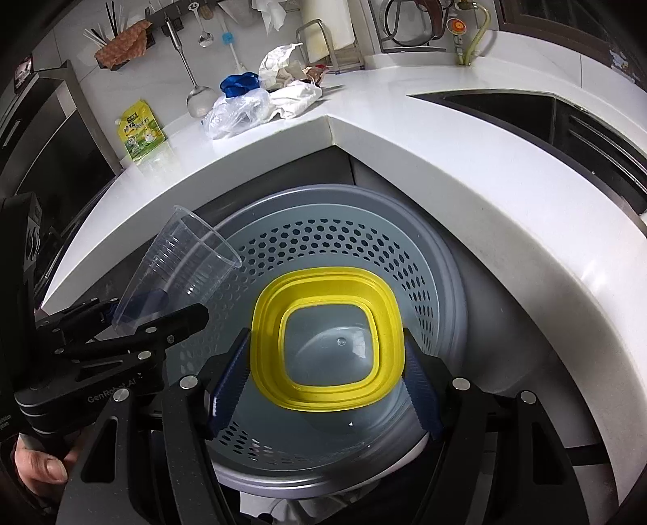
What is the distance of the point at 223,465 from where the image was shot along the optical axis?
4.30 inches

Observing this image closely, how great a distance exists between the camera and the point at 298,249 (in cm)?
30.2

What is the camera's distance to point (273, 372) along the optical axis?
0.11 m

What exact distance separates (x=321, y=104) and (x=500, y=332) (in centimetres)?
28.9

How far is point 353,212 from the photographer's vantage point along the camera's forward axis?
0.24 meters

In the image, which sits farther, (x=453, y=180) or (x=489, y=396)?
(x=453, y=180)

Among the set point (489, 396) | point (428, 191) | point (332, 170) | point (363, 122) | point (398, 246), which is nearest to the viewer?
point (489, 396)

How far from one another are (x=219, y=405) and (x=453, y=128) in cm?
20.8

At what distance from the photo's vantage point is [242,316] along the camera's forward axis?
31.0cm

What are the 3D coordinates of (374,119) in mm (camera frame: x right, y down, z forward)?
(41, -128, 171)

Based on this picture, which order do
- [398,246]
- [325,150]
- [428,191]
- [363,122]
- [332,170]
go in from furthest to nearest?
1. [332,170]
2. [325,150]
3. [398,246]
4. [363,122]
5. [428,191]

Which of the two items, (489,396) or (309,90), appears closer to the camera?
(489,396)

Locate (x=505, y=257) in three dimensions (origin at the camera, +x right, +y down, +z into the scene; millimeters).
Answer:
(83, -9, 92)

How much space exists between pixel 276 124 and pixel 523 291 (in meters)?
0.26

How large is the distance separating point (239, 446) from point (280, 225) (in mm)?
229

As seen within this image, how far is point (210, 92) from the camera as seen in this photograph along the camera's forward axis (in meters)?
0.49

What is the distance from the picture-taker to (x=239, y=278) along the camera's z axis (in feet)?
0.96

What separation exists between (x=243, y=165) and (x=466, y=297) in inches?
8.84

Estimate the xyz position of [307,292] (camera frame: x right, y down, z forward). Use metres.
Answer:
(-0.009, 0.009, 0.135)

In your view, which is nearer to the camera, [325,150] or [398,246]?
[398,246]

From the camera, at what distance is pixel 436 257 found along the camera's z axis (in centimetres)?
15.3

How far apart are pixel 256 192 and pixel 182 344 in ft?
0.59

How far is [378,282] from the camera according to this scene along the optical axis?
12.7 centimetres
